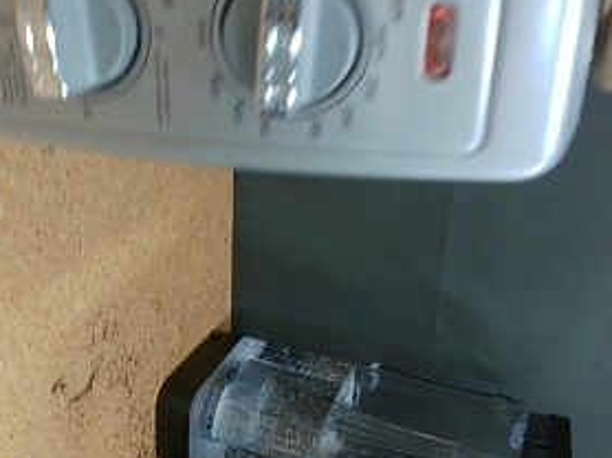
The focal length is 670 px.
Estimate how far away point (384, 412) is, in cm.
57.0
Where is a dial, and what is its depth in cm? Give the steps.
Pixel: (82, 31)
Endpoints: (21, 38), (139, 12)
Size in the image = sqrt((139 - 21)**2 + (38 - 12)**2) = 121 px
Real size ~ 3.2 cm
Depth = focal length * real size / size in the image = 670 * 3.2 / 121 = 17.7 cm
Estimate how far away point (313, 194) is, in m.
0.575
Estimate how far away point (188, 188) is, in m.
0.521
